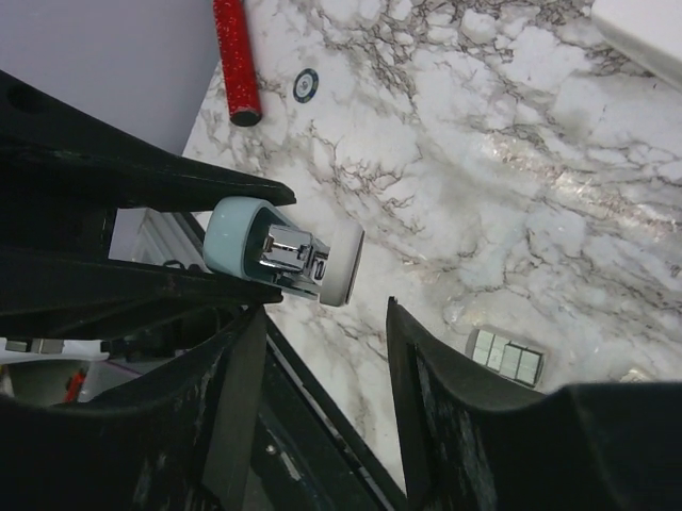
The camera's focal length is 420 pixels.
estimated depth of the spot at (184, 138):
27 inches.
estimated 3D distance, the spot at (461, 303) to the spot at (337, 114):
10 inches.
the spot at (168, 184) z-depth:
5 inches.
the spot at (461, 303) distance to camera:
14 inches.
